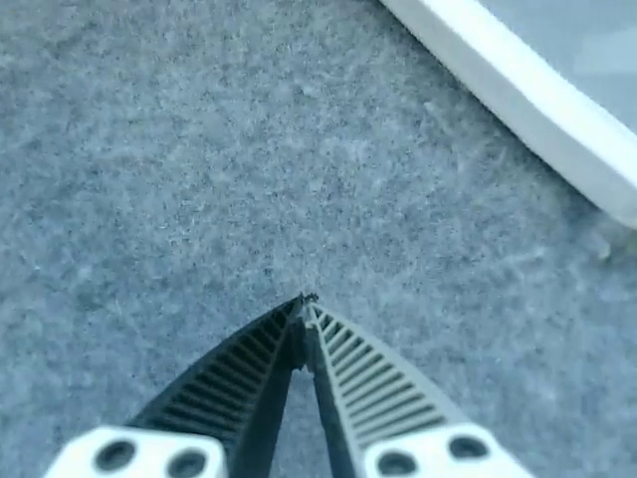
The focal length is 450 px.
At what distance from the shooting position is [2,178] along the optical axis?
15.7 centimetres

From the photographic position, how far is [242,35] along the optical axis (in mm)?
159

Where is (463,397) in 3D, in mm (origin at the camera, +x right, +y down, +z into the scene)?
(41, 45, 130)

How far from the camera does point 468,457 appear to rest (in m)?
0.075

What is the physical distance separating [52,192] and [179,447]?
117 millimetres

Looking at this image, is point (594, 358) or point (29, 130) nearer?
point (594, 358)

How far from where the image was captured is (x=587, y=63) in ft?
0.474

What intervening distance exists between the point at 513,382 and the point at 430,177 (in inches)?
2.58

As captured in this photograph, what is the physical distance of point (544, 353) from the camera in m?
0.130

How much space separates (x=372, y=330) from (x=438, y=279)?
2.5cm

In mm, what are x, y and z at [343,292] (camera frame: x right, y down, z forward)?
(7, 16, 139)

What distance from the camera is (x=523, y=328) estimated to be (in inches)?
5.19

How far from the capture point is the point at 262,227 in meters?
0.145

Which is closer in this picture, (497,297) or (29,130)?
(497,297)

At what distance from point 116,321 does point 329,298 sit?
69 millimetres

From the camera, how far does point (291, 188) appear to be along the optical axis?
147 millimetres

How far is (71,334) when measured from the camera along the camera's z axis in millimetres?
145

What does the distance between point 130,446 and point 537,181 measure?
12.9 centimetres

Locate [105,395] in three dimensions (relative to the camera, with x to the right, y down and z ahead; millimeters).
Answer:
(-66, 48, 140)

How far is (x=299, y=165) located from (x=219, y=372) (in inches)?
2.94
